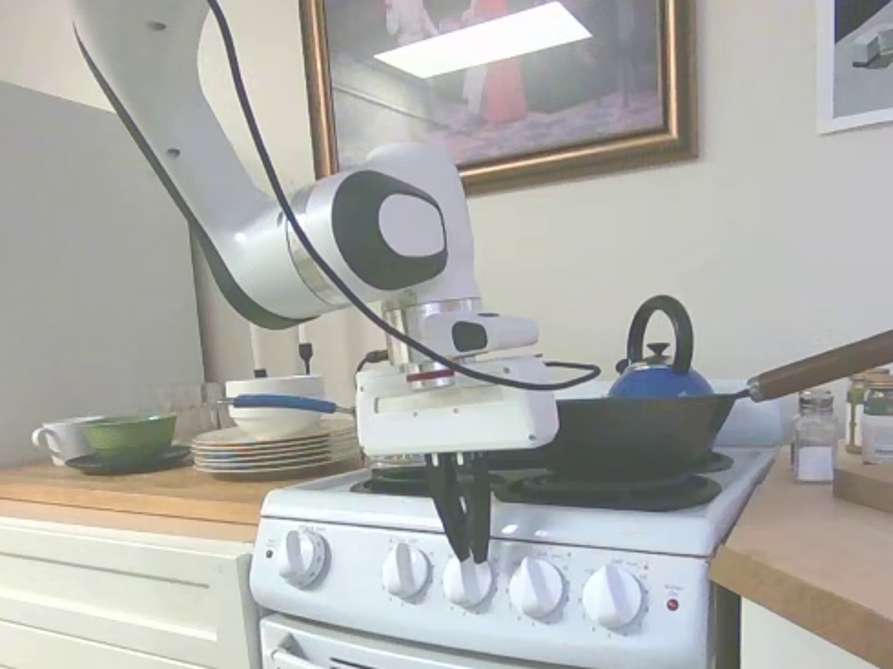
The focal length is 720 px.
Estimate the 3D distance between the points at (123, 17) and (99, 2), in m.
0.01
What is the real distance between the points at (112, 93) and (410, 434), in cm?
32.9
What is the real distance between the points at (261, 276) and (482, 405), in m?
0.20
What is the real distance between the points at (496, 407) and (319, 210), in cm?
19.7
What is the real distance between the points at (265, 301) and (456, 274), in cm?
15.1
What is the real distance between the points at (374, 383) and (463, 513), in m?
0.14
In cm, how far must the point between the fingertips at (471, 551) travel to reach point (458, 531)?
2.3
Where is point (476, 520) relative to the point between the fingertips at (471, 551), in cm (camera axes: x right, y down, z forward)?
0.5, -2.9, -1.5
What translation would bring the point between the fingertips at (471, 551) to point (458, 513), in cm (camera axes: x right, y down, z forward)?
-1.1, -3.5, -0.7
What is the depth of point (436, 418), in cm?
61.6
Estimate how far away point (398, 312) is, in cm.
58.6
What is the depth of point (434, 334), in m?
0.57
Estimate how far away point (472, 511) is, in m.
0.62
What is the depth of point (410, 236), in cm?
51.7
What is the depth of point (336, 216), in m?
0.49
